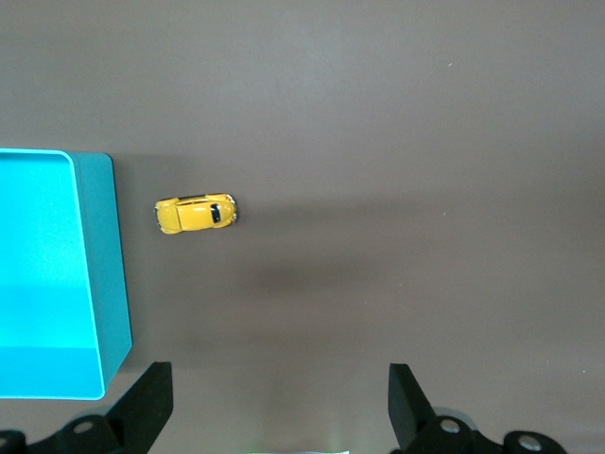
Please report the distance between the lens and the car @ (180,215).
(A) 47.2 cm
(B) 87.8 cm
(A) 47.2 cm
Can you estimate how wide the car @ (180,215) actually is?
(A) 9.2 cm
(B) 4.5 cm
(B) 4.5 cm
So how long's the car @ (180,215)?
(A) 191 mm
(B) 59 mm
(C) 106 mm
(C) 106 mm
